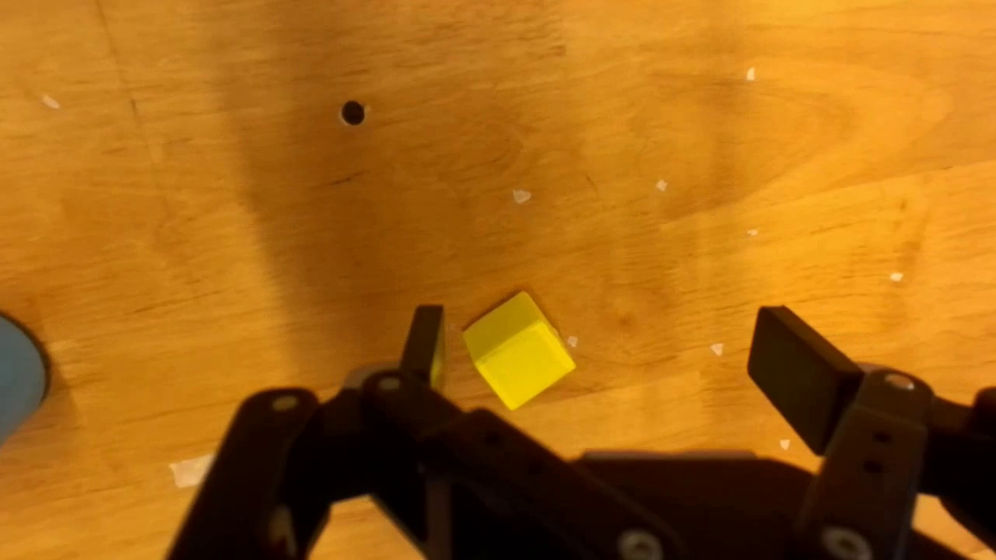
From this photo, how wide is the cube at pixel column 520, row 355?
Options: 3.6 cm | 1.9 cm | 0.5 cm | 1.0 cm
-> 3.6 cm
Find the distance between the cup at pixel column 16, row 377 and the camera.
Options: 22.4 cm | 14.6 cm
-> 22.4 cm
